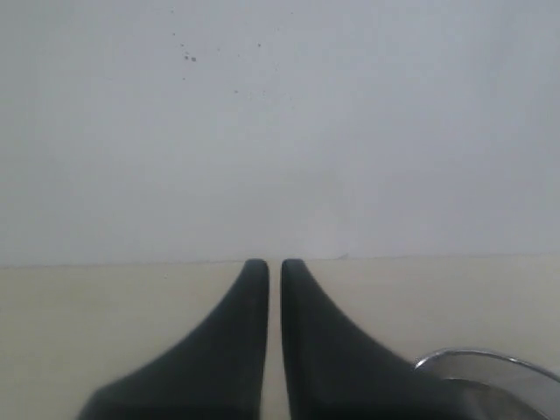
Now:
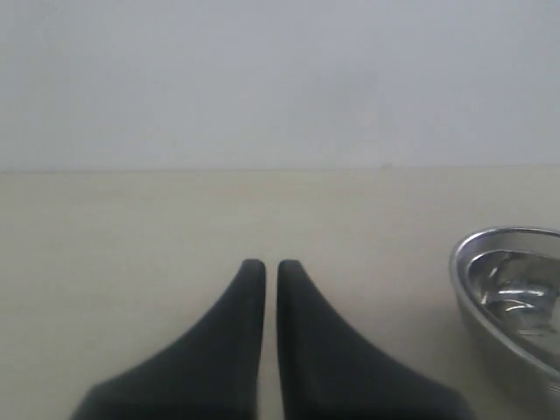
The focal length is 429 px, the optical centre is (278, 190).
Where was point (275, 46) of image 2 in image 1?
[239, 150]
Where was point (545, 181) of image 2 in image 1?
[491, 278]
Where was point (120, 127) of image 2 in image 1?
[78, 222]
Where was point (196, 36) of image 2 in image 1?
[162, 139]
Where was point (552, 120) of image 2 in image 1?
[496, 218]
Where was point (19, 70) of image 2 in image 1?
out of view
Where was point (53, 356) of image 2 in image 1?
out of view
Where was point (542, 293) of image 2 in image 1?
out of view
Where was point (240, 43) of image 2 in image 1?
[205, 146]
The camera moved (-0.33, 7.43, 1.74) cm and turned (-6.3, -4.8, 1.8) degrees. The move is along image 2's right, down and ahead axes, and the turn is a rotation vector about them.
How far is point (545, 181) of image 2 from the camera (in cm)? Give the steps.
In image 1: (491, 278)
Lens distortion: small
Corrected for the turn = (491, 278) rotated by (6.3, 4.8, -1.8) degrees = (536, 225)
Shift in y = 225 - 181 = 44 px
Pixels from centre = 225 - 190 = 35 px
Depth = (focal length · move down - pixels from centre · move ahead) / shift = (429 · 7.43 - 35 · 1.74) / 44 = (3187.47 - 60.9) / 44 = 3126.57 / 44 = 71.1 cm
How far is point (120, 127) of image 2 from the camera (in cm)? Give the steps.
In image 1: (78, 222)
Lens distortion: small
Corrected for the turn = (78, 222) rotated by (6.3, 4.8, -1.8) degrees = (121, 180)
Shift in y = 180 - 127 = 53 px
Pixels from centre = 180 - 190 = -10 px
Depth = (focal length · move down - pixels from centre · move ahead) / shift = (429 · 7.43 - (-10) · 1.74) / 53 = (3187.47 - (-17.4)) / 53 = 3204.87 / 53 = 60.5 cm
